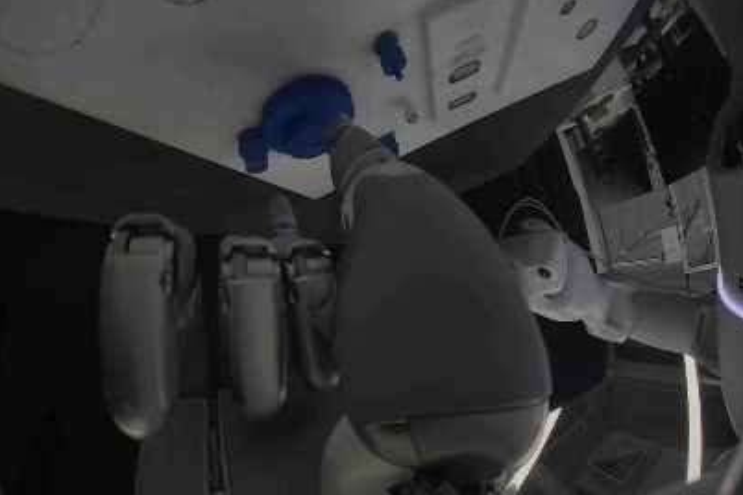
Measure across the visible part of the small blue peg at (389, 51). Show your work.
Actual size ≈ 2.4 cm
Opposite edges: (382, 32), (400, 81)
Size in the image = √((400 − 382)² + (81 − 32)²) = 52 px
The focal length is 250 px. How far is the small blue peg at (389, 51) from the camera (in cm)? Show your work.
Distance from the camera = focal length × actual size / size in the image = 250 × 2.4 / 52 = 11.5 cm
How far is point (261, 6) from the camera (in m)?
0.086
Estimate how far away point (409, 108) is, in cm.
17.5
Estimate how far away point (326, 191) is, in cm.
31.2
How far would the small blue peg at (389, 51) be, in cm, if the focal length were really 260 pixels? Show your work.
Distance from the camera = focal length × actual size / size in the image = 260 × 2.4 / 52 = 12.0 cm
